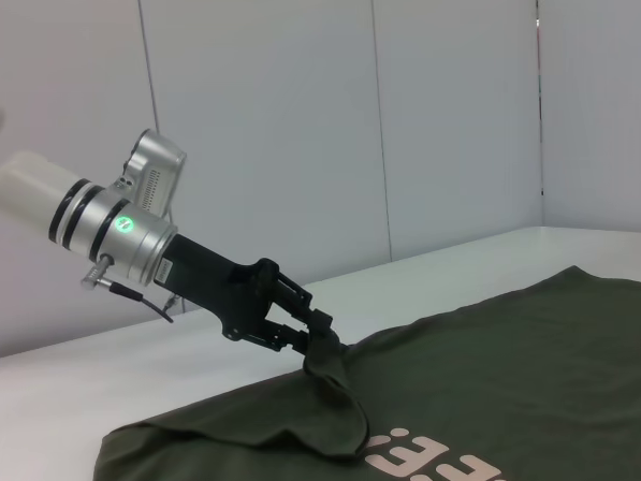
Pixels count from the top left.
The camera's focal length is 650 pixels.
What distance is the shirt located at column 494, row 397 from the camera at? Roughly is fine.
51 centimeters.
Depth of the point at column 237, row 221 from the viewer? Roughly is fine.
95 centimeters.
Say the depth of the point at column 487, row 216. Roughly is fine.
123 centimeters.
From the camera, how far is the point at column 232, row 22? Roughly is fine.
92 centimeters.
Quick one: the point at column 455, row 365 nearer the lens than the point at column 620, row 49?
Yes.
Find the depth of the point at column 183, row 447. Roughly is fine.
47 centimeters.
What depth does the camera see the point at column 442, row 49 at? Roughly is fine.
113 centimeters.
